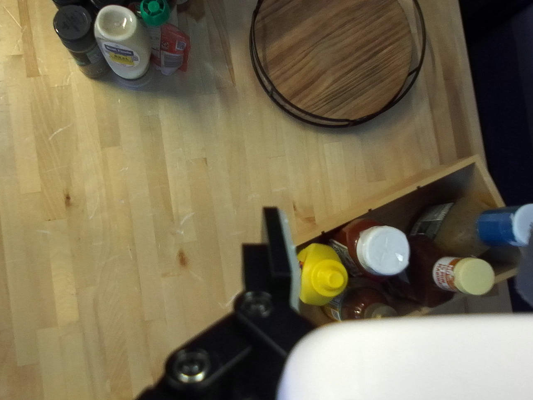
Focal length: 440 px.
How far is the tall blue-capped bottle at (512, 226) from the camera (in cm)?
44.0
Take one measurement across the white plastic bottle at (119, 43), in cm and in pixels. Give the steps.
Actual size ≈ 5.8 cm
Edge pixels: (101, 51), (146, 32)
Size in pixels = √((146 − 101)² + (51 − 32)²) = 49 px
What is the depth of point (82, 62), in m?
0.547
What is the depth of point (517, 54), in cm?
76.3
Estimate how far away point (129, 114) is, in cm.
60.1
